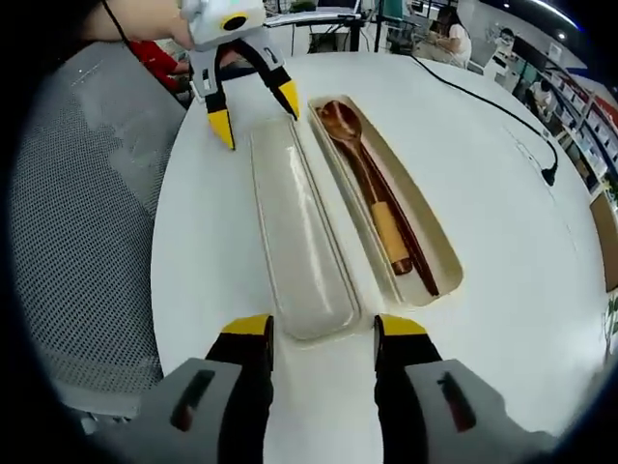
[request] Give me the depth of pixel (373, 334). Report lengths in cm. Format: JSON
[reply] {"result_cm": 11.6}
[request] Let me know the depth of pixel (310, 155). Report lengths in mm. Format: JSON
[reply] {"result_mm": 193}
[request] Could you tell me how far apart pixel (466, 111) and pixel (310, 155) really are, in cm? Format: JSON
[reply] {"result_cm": 32.6}
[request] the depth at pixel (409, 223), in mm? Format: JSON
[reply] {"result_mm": 144}
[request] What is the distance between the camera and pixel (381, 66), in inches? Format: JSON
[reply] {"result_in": 13.7}
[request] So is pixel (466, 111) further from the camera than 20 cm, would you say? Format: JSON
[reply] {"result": true}
